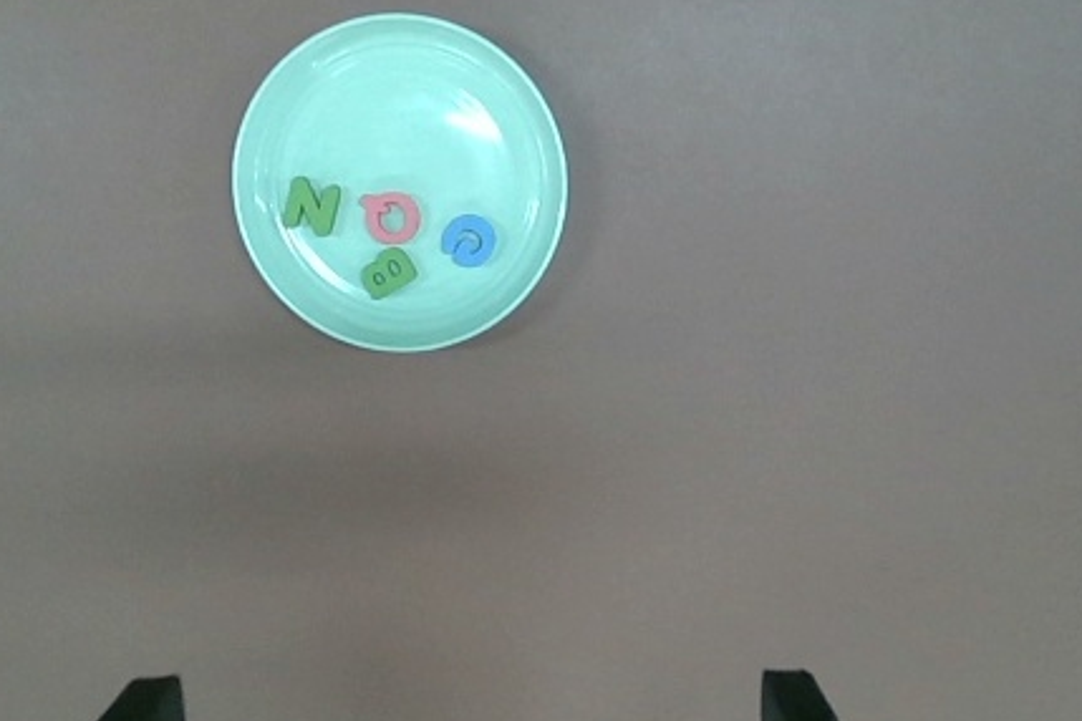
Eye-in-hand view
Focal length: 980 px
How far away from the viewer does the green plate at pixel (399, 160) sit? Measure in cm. The green plate at pixel (399, 160) sits about 60 centimetres away.
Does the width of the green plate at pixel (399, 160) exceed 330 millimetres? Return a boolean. false
